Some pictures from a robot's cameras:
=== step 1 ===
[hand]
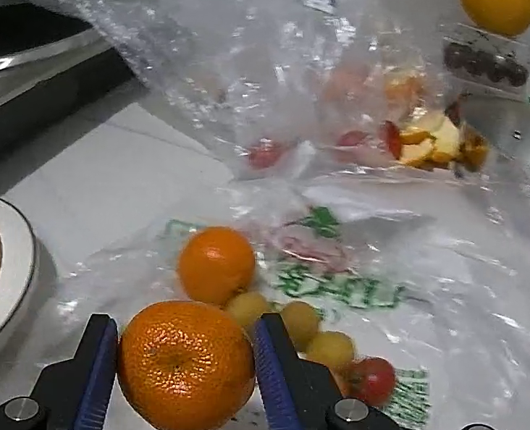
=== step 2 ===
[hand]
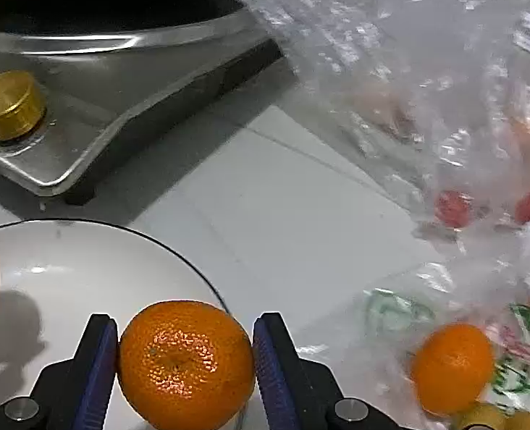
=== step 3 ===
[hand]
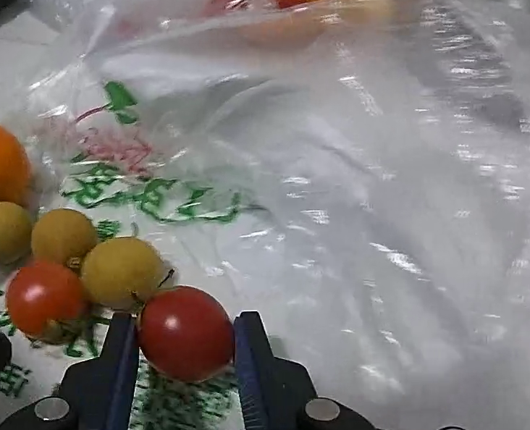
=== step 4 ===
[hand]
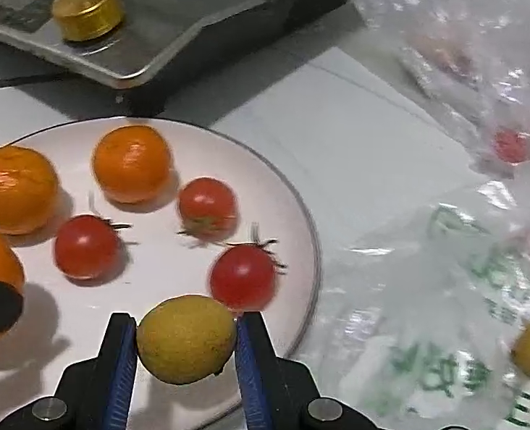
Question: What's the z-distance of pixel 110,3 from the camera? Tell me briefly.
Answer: Close to 21.1 centimeters.

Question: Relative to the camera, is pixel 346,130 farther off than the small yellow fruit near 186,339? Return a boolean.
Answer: true

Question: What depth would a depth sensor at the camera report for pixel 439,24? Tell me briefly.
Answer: Looks like 31.1 centimeters.

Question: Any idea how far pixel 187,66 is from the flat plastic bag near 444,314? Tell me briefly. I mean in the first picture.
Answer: Just about 29.7 centimeters.

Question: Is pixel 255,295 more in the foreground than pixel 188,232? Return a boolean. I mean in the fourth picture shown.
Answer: true

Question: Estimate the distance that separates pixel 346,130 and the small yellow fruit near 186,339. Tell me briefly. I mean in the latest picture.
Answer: Roughly 22.9 centimeters.

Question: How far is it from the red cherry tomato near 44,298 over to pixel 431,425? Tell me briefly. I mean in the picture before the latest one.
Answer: 12.9 centimeters

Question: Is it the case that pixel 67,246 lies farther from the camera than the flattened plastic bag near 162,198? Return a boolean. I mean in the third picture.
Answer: false

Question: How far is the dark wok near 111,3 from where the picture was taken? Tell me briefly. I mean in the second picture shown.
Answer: Approximately 31.5 centimeters.

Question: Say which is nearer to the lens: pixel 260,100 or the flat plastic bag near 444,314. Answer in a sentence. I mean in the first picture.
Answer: The flat plastic bag near 444,314 is nearer.

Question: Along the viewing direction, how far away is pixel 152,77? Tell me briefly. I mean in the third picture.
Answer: Around 17.5 centimeters.

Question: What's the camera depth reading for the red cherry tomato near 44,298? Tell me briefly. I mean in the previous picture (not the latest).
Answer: Approximately 12.7 centimeters.

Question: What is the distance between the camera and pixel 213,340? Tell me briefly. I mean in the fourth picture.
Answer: Around 11.1 centimeters.

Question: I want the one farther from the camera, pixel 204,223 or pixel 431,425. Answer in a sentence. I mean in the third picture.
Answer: That's pixel 204,223.

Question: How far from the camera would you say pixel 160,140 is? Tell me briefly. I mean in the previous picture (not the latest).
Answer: Close to 17.8 centimeters.

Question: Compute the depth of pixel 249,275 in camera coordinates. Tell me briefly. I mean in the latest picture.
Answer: Approximately 17.0 centimeters.

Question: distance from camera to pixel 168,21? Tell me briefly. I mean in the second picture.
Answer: Close to 30.7 centimeters.

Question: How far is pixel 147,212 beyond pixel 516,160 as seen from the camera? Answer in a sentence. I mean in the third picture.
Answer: I'd say 8.1 centimeters.

